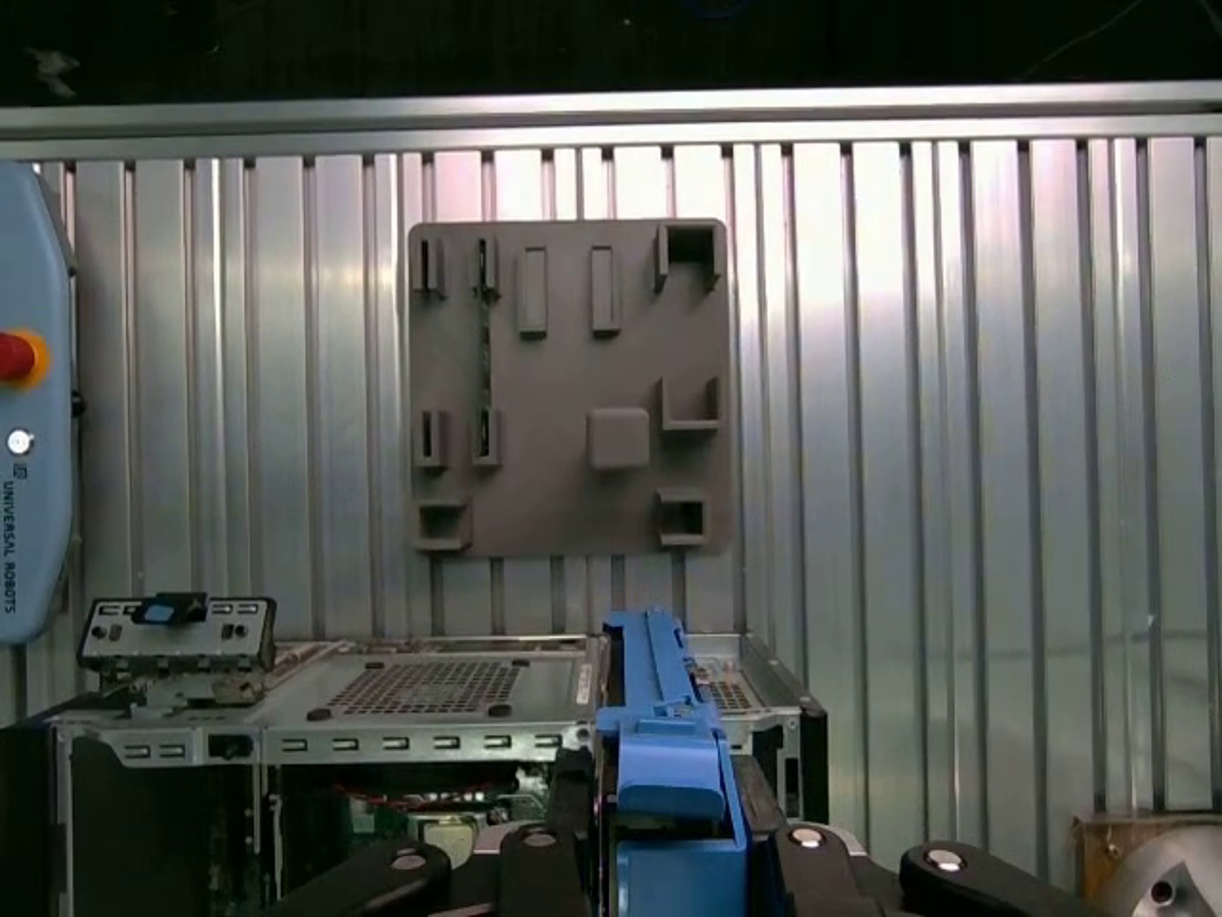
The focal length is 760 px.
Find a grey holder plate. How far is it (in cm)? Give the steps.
Position in the image: (548, 339)
Edge pixels: (568, 223), (573, 552)
Size in the image = √((573 - 568)² + (552 - 223)²) = 329 px
Actual size ≈ 21.2 cm
Distance = focal length × actual size / size in the image = 760 × 21.2 / 329 = 49.0 cm
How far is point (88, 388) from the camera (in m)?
0.49
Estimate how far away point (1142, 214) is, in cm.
50.4
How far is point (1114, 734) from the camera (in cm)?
50.5
